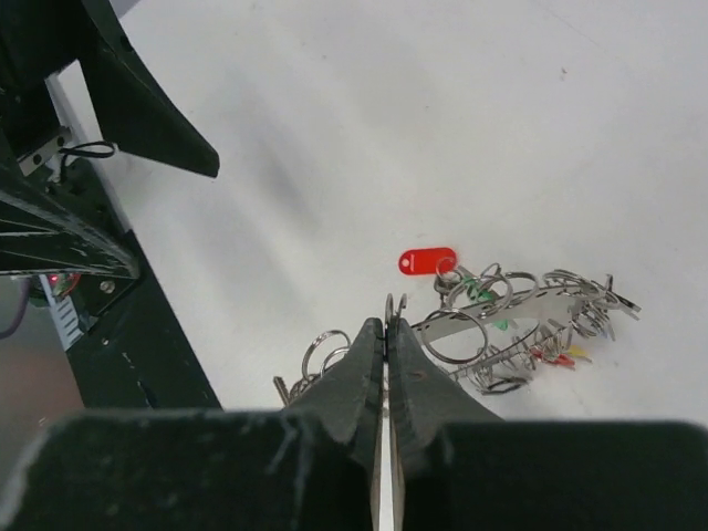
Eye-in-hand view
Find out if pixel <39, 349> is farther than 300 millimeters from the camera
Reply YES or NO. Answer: YES
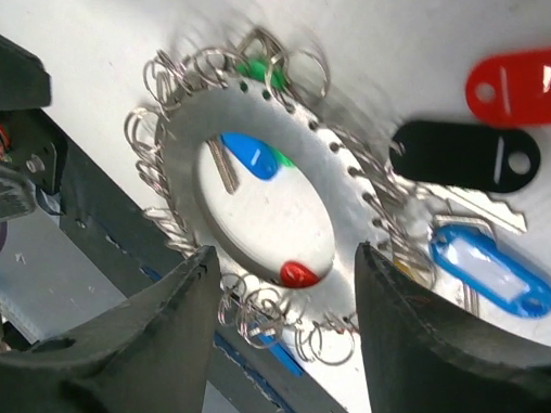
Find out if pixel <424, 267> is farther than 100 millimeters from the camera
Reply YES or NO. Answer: YES
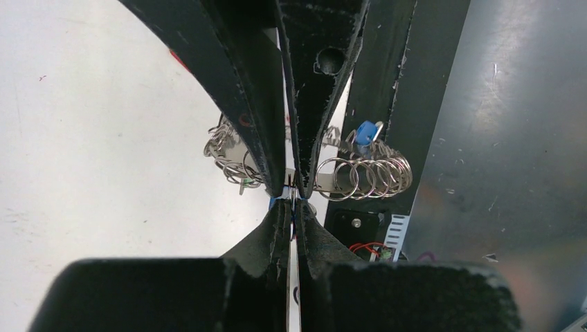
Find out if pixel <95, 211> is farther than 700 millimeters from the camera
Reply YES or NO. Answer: NO
